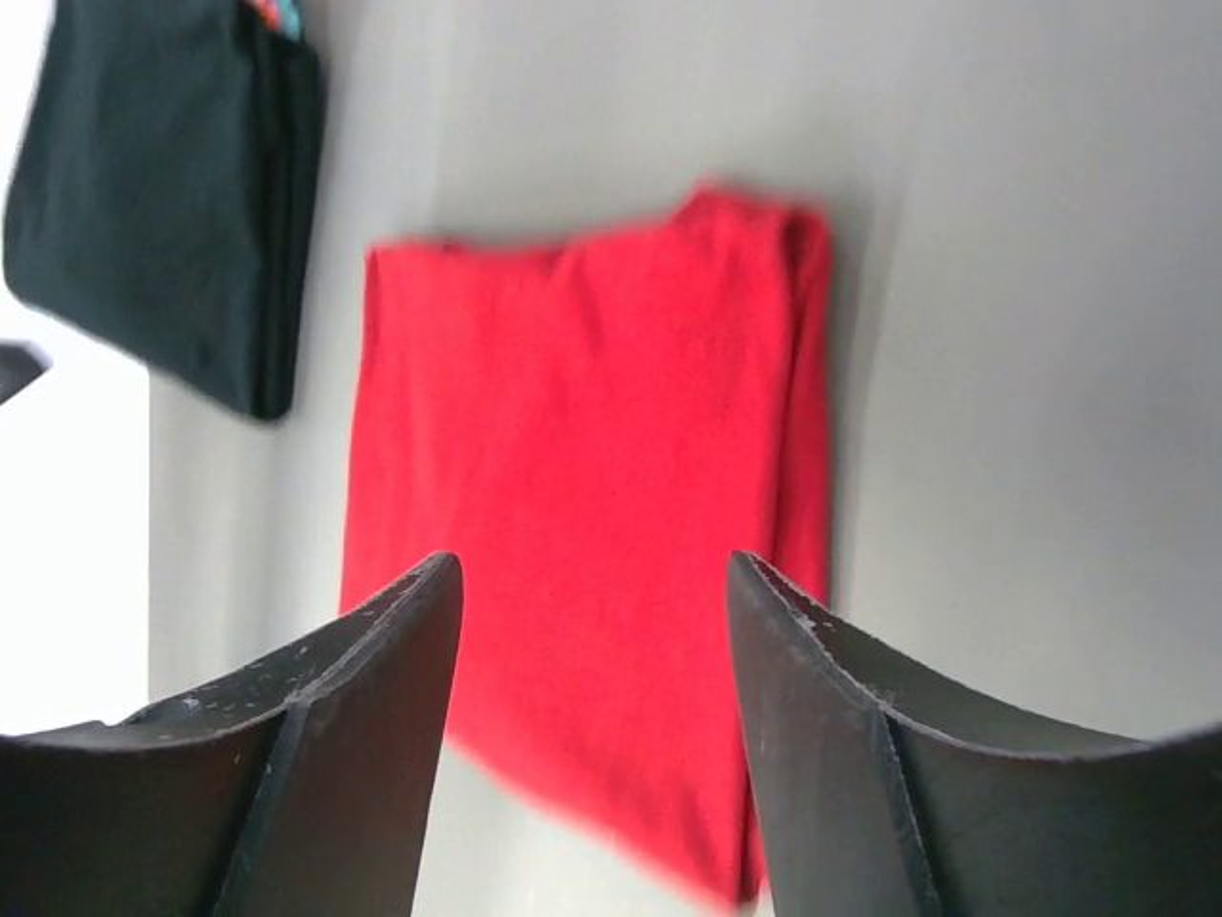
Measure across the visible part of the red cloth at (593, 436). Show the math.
Real size ≈ 20.4 cm
Endpoints: (570, 811), (607, 232)
Size in the image = sqrt((607 - 570)^2 + (811 - 232)^2) = 580 px
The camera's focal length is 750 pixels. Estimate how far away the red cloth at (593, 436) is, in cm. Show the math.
Depth = focal length * real size / size in the image = 750 * 20.4 / 580 = 26.4 cm
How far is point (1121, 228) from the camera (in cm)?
16.4
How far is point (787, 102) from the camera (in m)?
0.216
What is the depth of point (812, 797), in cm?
9.1
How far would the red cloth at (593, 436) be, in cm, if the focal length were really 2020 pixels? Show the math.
Depth = focal length * real size / size in the image = 2020 * 20.4 / 580 = 71.0 cm
